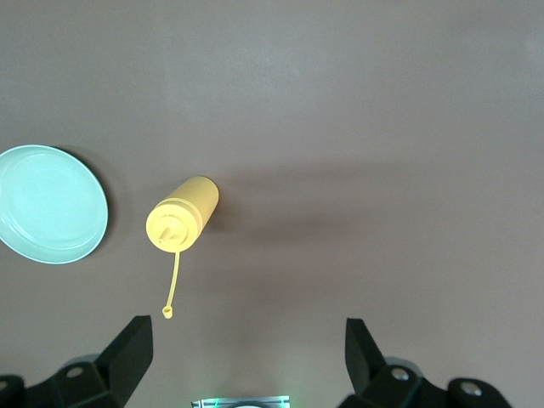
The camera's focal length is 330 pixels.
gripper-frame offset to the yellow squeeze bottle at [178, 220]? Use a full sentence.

Your fingertips get to the yellow squeeze bottle at [178, 220] if you move the hand 3.8 in left, 0.7 in up and 8.7 in forward.

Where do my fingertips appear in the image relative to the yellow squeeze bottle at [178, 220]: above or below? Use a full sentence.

In the image, the fingertips are below the yellow squeeze bottle at [178, 220].

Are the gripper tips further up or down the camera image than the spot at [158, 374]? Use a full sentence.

In the camera image, the gripper tips appear further up.

